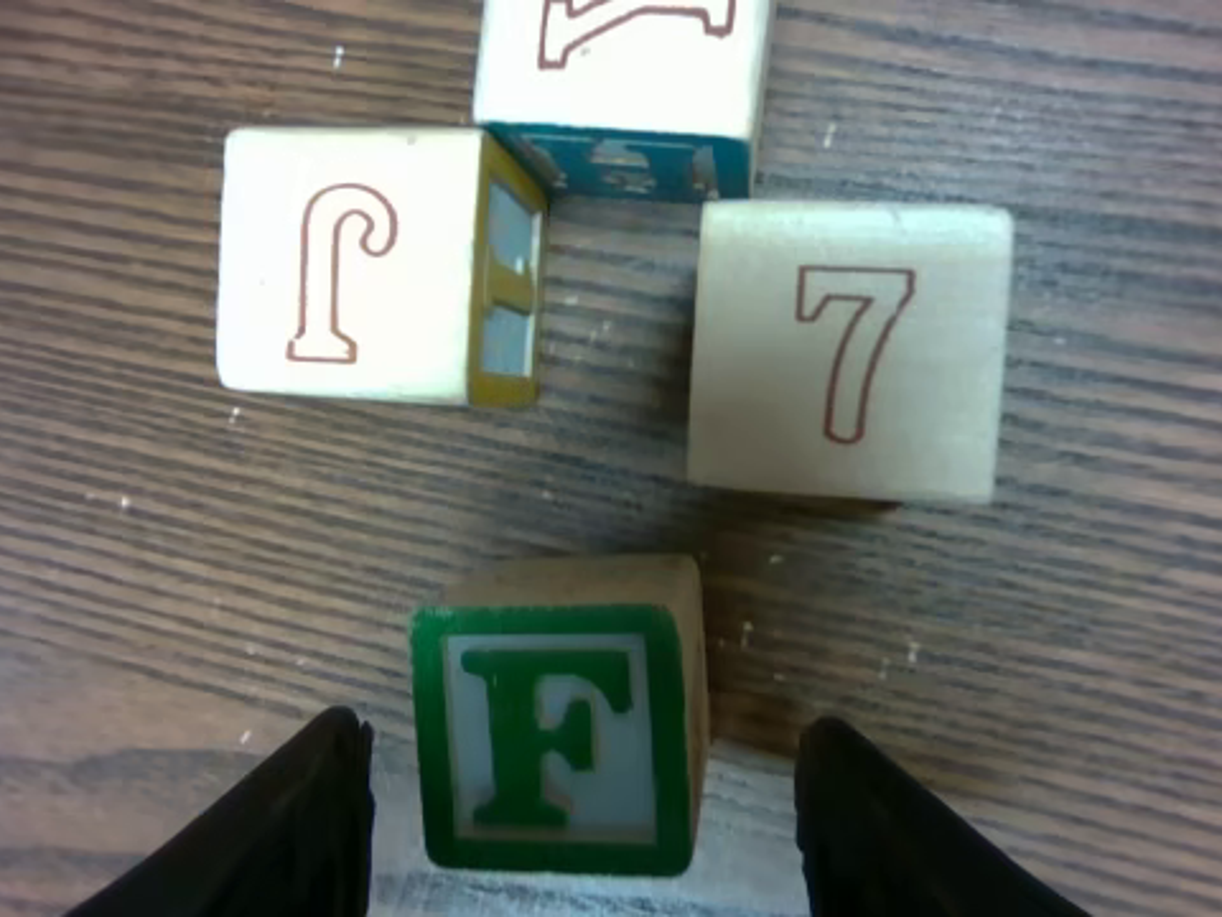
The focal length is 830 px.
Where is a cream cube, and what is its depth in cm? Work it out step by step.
Pixel: (851, 291)
Opposite edges: (697, 337), (1004, 358)
Apparent size = sqrt((1004 - 697)^2 + (358 - 337)^2) = 308 px
Actual size: about 3.0 cm
Distance = focal length * actual size / apparent size = 830 * 3.0 / 308 = 8.1 cm
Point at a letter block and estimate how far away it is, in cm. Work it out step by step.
Pixel: (383, 217)
Opposite edges: (375, 397), (387, 127)
Apparent size = sqrt((387 - 375)^2 + (397 - 127)^2) = 270 px
Actual size: about 2.9 cm
Distance = focal length * actual size / apparent size = 830 * 2.9 / 270 = 8.9 cm
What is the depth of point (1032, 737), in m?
0.110
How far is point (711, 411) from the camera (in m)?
0.084
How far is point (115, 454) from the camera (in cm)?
13.1
